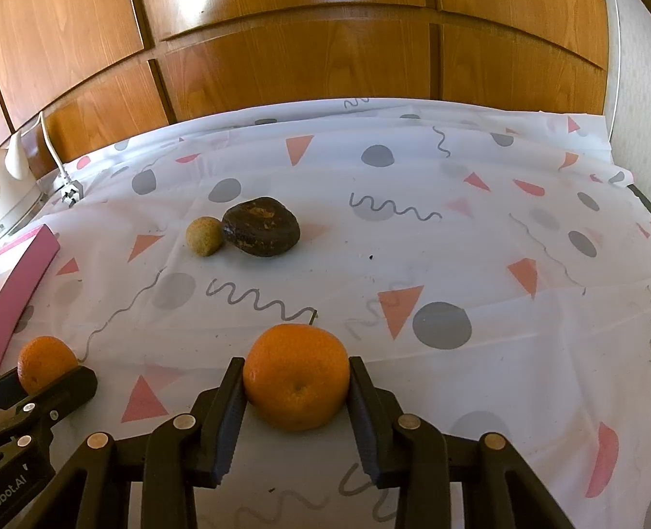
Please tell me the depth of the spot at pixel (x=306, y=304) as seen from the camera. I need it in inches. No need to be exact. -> around 6 inches
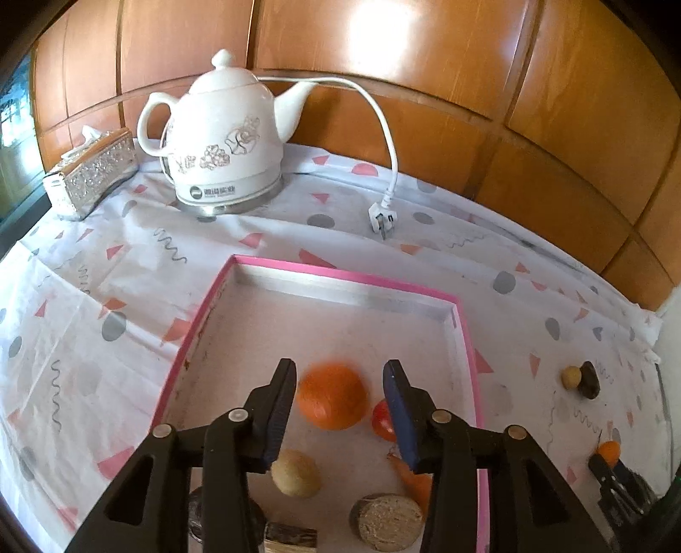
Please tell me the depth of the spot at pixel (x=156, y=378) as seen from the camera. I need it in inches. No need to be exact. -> around 6 inches
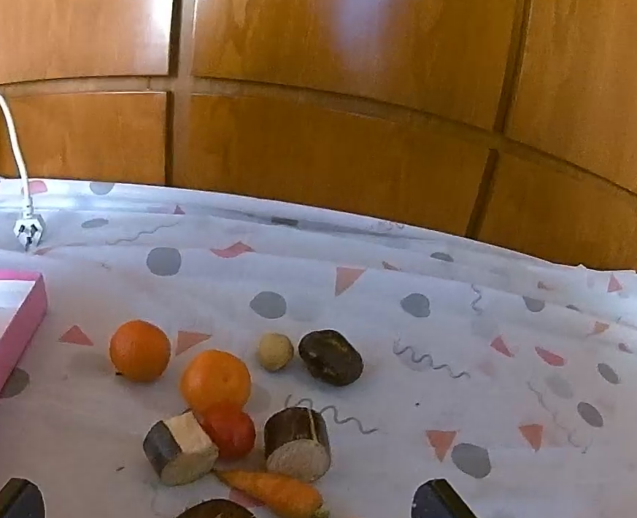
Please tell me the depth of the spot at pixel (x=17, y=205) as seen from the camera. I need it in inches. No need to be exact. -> around 18 inches
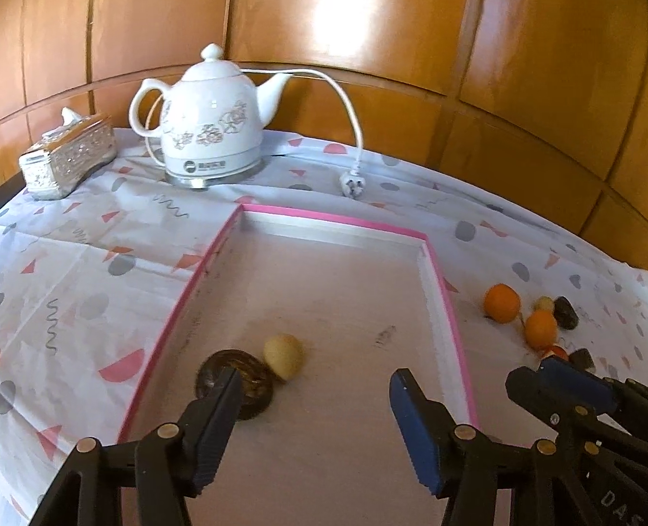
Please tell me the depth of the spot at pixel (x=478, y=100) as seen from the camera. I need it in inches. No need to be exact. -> around 15 inches
